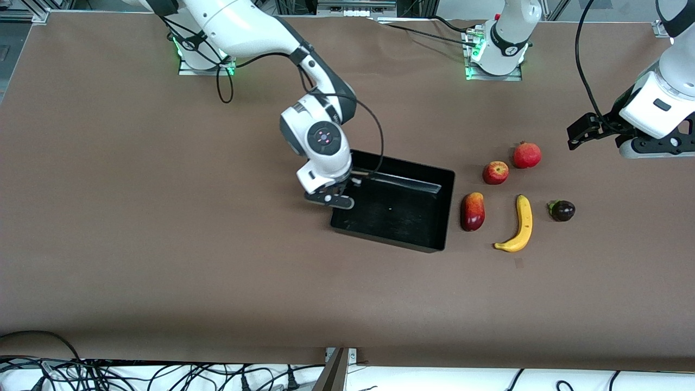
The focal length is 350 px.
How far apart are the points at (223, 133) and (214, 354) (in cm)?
67.7
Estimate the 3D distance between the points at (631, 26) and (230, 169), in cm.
155.3
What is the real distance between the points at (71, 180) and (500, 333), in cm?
138.2
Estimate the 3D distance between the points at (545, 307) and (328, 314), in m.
0.616
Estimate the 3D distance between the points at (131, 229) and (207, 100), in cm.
49.0
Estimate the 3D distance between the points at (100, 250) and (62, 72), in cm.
69.1
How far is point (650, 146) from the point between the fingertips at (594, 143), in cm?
19.6
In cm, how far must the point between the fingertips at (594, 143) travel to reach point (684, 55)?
26.3
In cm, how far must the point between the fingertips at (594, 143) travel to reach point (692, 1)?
30.5
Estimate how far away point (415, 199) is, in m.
1.103
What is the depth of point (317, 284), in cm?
102.4
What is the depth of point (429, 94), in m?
1.232
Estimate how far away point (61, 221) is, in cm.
108.3
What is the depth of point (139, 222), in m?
1.085
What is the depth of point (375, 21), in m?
1.296
